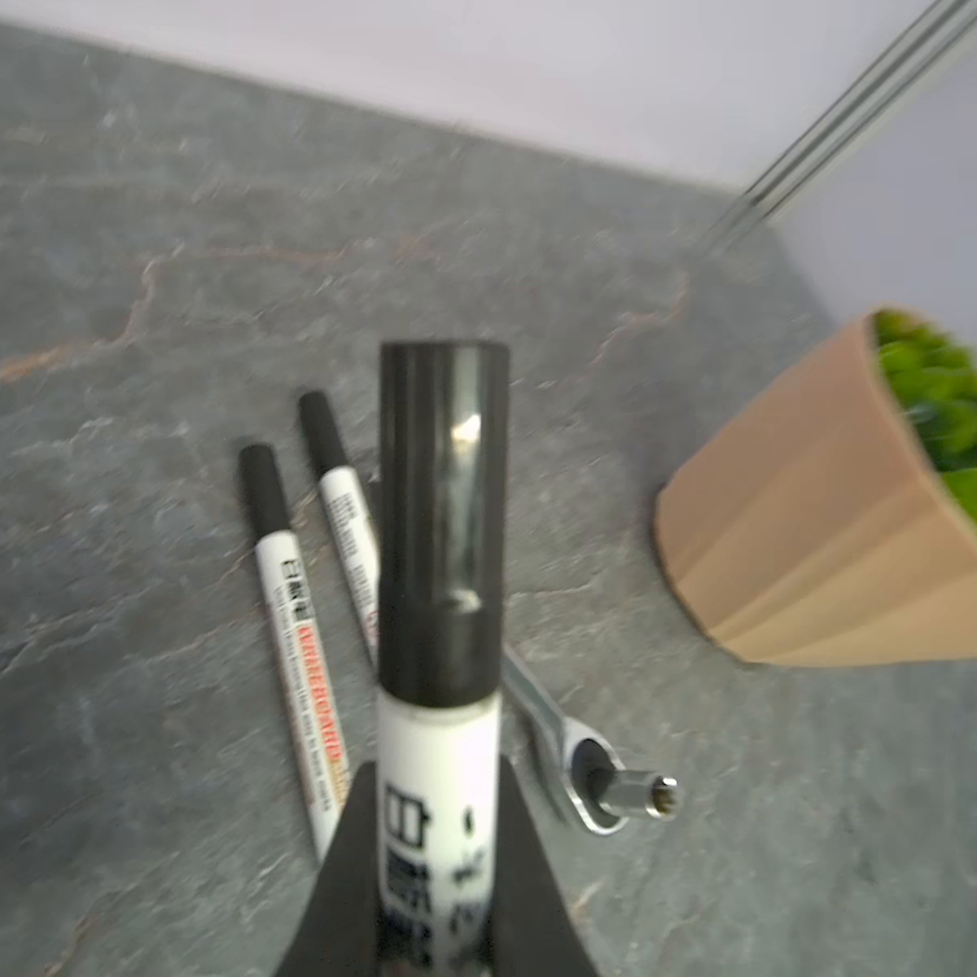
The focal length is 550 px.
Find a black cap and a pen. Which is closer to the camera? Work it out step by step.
Black cap: pixel (260, 473), depth ≈ 20.4 cm
Pen: pixel (298, 646), depth ≈ 18.0 cm
Compare the depths: 18.0 < 20.4
Closer: pen
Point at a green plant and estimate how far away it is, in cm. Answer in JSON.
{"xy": [971, 432], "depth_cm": 20.1}
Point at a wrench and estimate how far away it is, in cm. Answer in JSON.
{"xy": [607, 791], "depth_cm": 19.5}
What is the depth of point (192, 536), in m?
0.19
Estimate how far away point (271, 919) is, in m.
0.16
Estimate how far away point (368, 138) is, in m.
0.34
